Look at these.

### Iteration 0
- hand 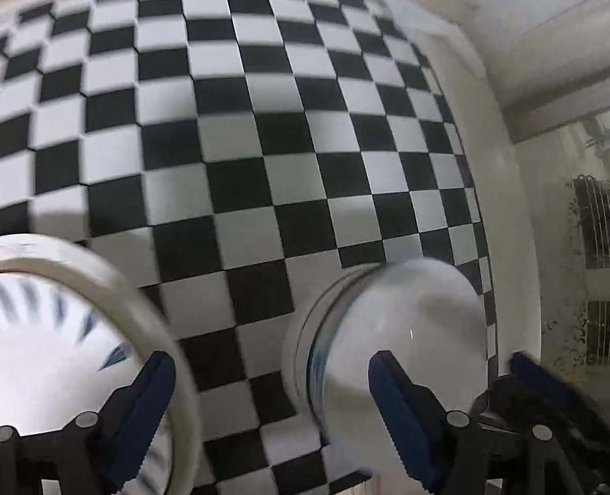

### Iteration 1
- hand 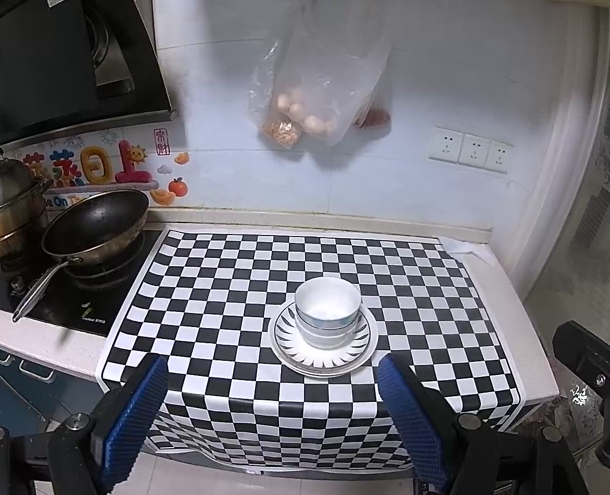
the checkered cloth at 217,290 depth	683 millimeters
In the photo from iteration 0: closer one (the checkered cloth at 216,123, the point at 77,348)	the point at 77,348
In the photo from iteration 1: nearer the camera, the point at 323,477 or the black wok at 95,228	the black wok at 95,228
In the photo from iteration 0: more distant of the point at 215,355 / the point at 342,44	the point at 342,44
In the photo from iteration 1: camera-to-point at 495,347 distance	591 millimeters
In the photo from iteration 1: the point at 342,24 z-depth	574 millimeters
